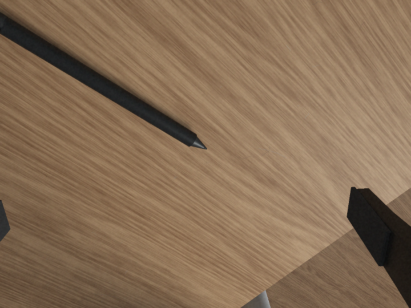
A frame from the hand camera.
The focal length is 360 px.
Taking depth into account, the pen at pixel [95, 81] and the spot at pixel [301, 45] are 5 in apart.
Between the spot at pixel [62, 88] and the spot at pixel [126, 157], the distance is 2 in.
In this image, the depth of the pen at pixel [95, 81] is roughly 8 in.
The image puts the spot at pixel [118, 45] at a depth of 8 in.
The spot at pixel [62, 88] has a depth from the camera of 8 in.
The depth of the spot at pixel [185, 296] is 12 in.
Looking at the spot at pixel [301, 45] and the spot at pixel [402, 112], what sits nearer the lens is the spot at pixel [301, 45].
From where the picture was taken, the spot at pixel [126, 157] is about 9 in away.
